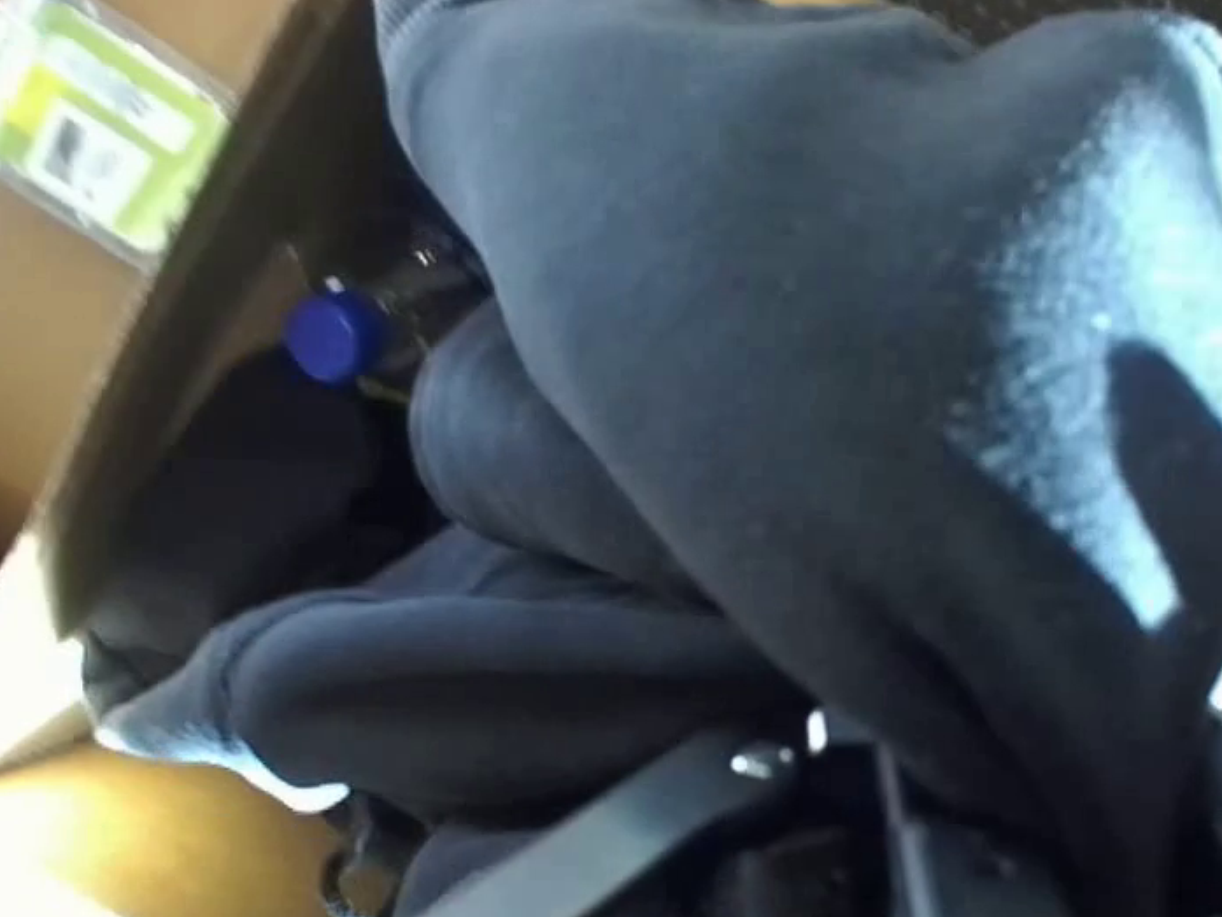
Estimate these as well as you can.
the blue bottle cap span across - 34mm
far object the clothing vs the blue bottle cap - the blue bottle cap
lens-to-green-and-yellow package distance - 610mm
